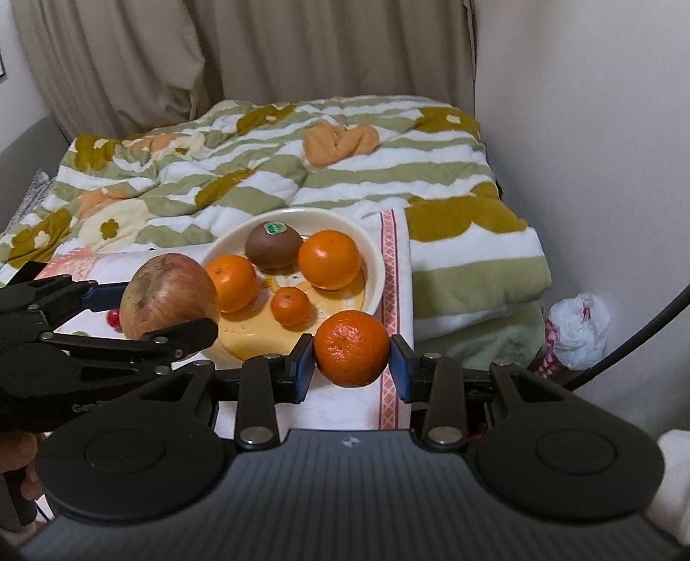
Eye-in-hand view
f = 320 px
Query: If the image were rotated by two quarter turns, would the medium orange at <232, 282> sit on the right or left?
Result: Right
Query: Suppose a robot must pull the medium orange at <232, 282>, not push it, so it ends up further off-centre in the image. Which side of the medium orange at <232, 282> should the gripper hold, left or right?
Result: Left
